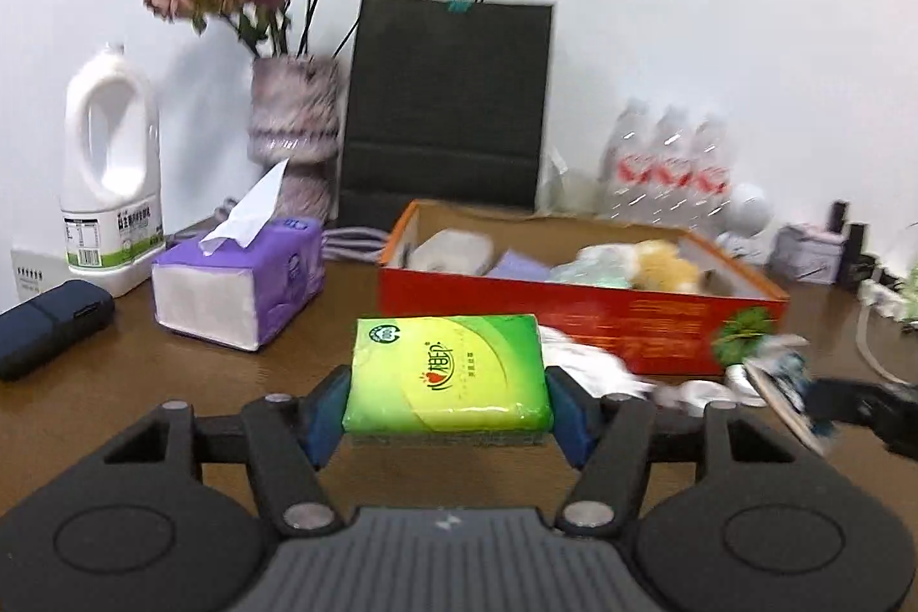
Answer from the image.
Of the purple tissue box at pixel x=233, y=296 and the green tissue pack, the narrower object in reality is the green tissue pack.
the depth move for the red-orange box at pixel x=664, y=333 to reach the green tissue pack, relative to the camera, is closer
If the red-orange box at pixel x=664, y=333 were picked up and set down at the green tissue pack, it would have traveled across the image to the left.
The photo shows the red-orange box at pixel x=664, y=333, relative to the purple tissue box at pixel x=233, y=296, on the right.
toward the purple tissue box at pixel x=233, y=296, the camera-relative depth direction for the green tissue pack: farther
